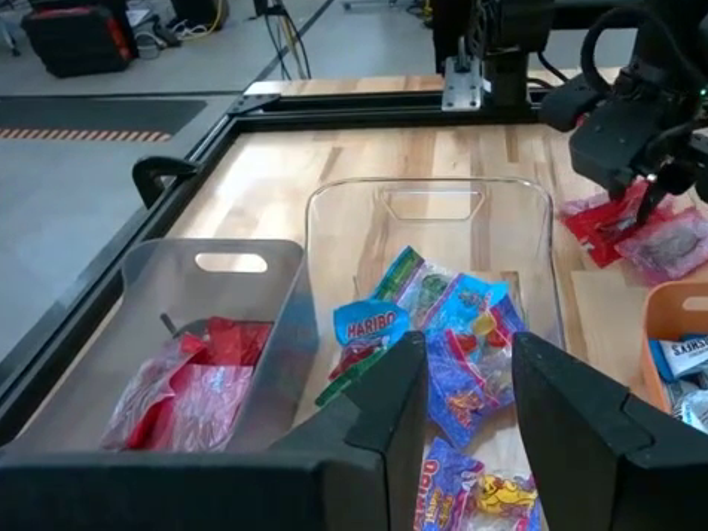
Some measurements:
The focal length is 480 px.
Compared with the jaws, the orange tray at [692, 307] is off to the right.
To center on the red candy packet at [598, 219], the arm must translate right.
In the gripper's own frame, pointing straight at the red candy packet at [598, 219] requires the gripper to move down.
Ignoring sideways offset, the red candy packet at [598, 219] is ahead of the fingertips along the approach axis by 32.0 cm.
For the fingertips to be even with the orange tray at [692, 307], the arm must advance 20.5 cm.
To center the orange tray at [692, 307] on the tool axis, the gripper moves 17.2 cm right and 8.3 cm down.
